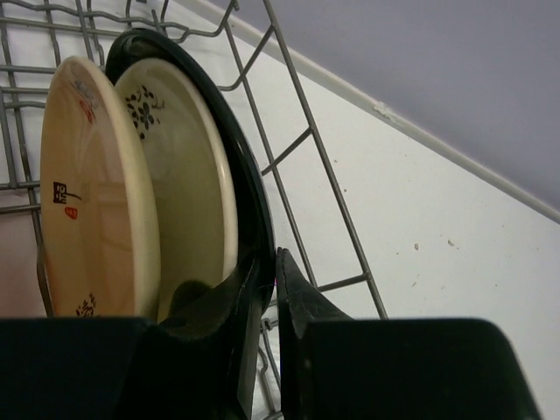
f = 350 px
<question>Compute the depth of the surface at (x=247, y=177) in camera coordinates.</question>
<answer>approximately 13.2cm</answer>
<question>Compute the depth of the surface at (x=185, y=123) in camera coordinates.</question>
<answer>approximately 13.9cm</answer>
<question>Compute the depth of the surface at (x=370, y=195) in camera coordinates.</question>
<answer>approximately 36.3cm</answer>
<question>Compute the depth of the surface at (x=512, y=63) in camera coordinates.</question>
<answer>approximately 36.3cm</answer>
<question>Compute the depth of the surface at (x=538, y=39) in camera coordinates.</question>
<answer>approximately 33.7cm</answer>
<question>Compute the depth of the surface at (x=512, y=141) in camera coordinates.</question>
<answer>approximately 46.3cm</answer>
